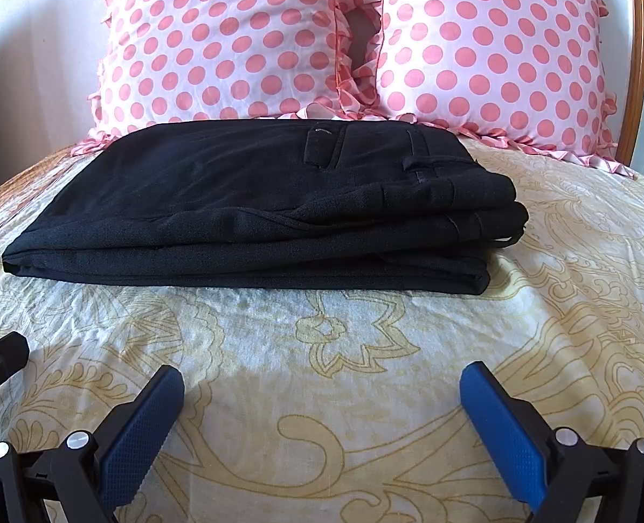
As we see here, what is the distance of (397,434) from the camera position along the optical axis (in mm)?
95

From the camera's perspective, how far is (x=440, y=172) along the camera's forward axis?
0.183m

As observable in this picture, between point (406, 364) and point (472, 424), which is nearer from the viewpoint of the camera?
point (472, 424)

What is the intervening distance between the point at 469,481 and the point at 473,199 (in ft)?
0.393

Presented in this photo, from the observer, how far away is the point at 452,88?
370mm

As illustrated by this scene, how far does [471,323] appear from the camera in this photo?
0.134 meters

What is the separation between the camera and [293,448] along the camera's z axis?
0.092m

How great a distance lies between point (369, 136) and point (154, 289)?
0.180m

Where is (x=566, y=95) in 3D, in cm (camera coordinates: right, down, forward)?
(33.9, -23.7, 32.8)

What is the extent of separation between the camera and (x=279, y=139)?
23.2 cm

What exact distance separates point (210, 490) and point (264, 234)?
10.1cm

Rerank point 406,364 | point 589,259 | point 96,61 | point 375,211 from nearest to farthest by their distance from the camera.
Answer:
1. point 406,364
2. point 375,211
3. point 589,259
4. point 96,61

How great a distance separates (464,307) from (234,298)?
0.107 meters

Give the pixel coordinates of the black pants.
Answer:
(270, 204)

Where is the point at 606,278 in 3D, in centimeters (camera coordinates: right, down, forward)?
(18.1, 0.8, 15.4)

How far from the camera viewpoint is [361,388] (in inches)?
4.37

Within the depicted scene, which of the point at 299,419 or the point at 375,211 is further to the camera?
the point at 375,211

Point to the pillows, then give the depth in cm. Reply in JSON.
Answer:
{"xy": [351, 32], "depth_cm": 43.9}

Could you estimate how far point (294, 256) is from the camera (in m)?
0.141
